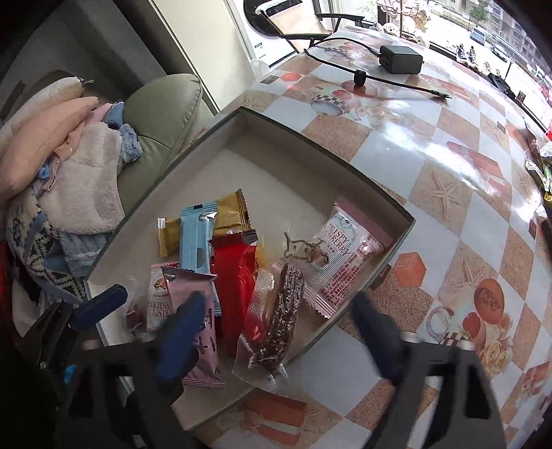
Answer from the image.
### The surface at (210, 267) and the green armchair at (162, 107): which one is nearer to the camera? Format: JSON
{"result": "surface at (210, 267)"}

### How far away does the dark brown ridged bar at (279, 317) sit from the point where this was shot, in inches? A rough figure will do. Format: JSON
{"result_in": 5}

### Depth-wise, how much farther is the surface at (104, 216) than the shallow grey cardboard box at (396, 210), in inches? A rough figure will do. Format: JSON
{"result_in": 10}

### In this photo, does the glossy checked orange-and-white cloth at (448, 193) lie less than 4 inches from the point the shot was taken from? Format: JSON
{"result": false}

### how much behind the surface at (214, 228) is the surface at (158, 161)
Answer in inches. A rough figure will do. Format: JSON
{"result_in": 11}

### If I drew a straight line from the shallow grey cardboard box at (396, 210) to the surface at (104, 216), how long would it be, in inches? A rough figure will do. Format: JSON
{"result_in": 22}

